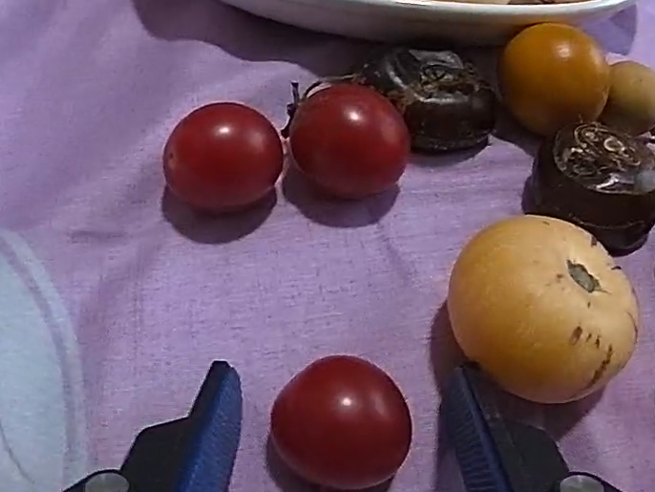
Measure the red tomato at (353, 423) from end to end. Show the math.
True span ≈ 2.7 cm
Edges: (269, 423), (412, 423)
Apparent span = 412 − 269 = 143 px
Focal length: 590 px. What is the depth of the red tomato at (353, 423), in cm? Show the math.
Depth = focal length × true span / apparent span = 590 × 2.7 / 143 = 11.1 cm
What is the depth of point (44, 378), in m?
0.125
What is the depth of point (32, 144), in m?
0.176
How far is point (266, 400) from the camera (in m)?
0.127
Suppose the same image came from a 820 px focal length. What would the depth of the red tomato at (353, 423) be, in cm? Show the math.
Depth = focal length × true span / apparent span = 820 × 2.7 / 143 = 15.5 cm
